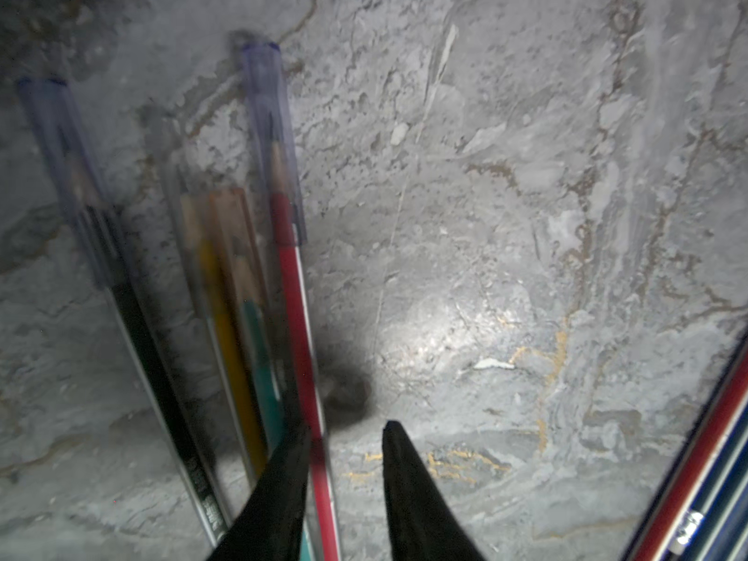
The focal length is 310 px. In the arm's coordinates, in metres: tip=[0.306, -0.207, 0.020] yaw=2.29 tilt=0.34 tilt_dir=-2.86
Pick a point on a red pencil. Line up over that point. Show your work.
Red pencil: pixel (295, 316)
Where the gripper would land: (344, 419)
Gap right in the picture ≈ -0.015 m
Gap up in the picture ≈ 0.036 m
Picture right, in the arm's axes = (cos(yaw), sin(yaw)) = (cos(2.29), sin(2.29)) = (-0.659, 0.752)
Picture up, in the arm's axes = (-sin(yaw), cos(yaw)) = (-0.752, -0.659)
Move = gap right × picture right + gap up × picture up = -0.015 × (-0.659, 0.752) + 0.036 × (-0.752, -0.659) = (-0.017, -0.035) m
Target = tip + move = (0.306, -0.207) + (-0.017, -0.035) = (0.289, -0.242) m
Length of the move = √((-0.017)² + (-0.035)²) = 0.039 m
Lined up before the move (within 0.02 m)? 0.039 ≥ 0.02, so no
